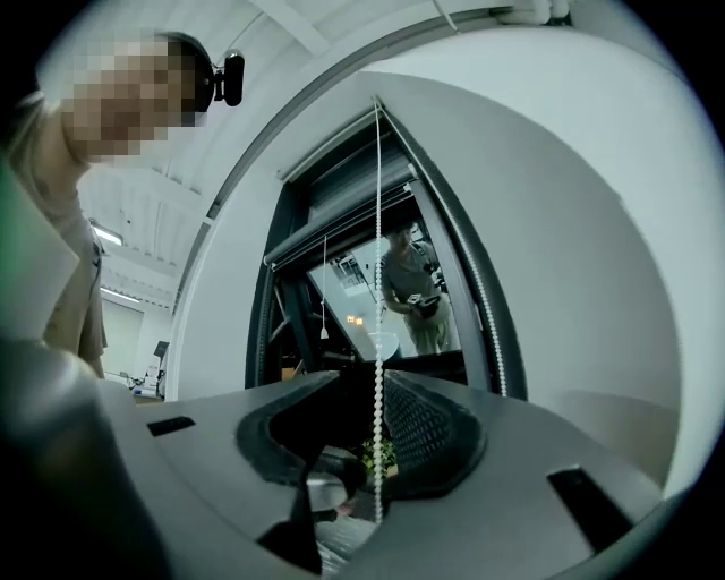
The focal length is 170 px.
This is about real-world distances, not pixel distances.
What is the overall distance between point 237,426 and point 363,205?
550 mm

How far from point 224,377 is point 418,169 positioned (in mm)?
873

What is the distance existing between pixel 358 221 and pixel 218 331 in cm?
60.1

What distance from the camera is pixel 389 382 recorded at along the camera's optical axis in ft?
0.305

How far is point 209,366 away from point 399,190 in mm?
796

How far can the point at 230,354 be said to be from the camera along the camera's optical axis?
493 mm

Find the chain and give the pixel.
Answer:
(378, 240)

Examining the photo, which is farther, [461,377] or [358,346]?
[358,346]

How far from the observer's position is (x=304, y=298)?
0.821 meters

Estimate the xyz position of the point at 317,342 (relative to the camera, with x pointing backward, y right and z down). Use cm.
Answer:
(-80.8, -20.4, 27.2)

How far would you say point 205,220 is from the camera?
1.325 meters

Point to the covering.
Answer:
(337, 223)

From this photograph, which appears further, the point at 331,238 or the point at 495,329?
the point at 331,238

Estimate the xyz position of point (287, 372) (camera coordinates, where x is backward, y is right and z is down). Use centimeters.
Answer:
(-65.4, -30.6, 36.1)

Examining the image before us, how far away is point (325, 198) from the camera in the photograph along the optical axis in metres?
1.142

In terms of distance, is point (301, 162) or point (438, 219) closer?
point (438, 219)

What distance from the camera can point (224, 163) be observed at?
3.080ft

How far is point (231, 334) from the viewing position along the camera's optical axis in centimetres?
51.8

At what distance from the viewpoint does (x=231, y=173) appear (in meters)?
1.033
